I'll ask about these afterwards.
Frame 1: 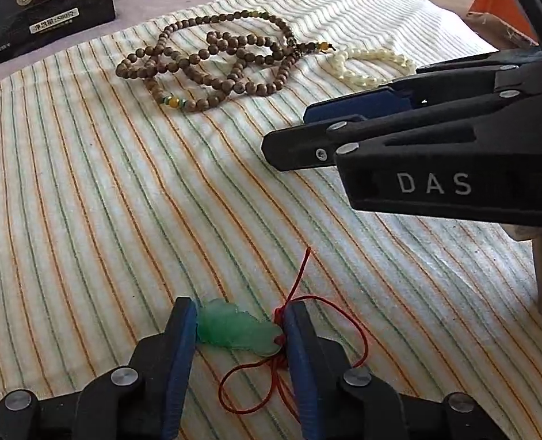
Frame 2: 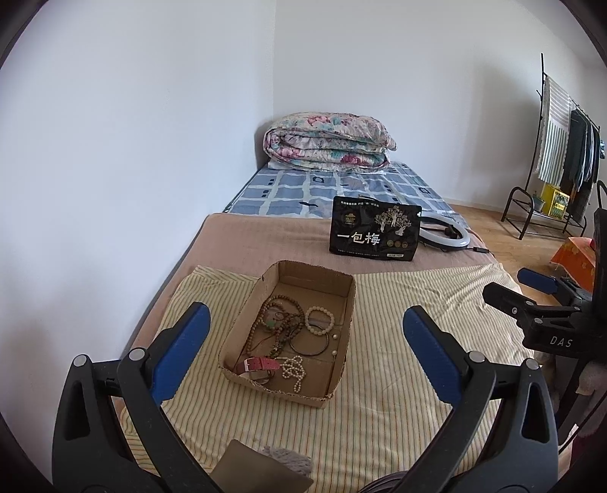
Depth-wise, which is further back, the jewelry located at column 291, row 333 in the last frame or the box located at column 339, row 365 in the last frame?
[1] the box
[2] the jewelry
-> 2
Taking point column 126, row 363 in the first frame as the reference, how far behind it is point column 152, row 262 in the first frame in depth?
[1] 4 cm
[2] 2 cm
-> 2
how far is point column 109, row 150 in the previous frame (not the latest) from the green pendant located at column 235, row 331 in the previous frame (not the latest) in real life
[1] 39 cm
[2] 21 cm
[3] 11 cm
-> 3
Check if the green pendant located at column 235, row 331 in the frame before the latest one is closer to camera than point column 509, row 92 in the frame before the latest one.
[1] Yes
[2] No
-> 2
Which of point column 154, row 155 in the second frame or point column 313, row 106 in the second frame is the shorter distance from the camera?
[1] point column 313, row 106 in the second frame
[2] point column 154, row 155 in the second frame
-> 2
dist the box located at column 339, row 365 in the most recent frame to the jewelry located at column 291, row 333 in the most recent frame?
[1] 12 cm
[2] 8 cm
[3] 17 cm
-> 1
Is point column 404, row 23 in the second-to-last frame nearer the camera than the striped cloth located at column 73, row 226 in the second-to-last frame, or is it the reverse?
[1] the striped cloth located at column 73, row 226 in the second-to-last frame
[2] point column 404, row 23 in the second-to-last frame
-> 1
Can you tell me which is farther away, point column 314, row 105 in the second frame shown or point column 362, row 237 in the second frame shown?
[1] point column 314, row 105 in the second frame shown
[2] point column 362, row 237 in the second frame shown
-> 1
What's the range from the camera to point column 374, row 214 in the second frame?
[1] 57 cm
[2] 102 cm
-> 1
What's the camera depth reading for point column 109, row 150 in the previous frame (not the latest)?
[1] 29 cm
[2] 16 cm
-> 2
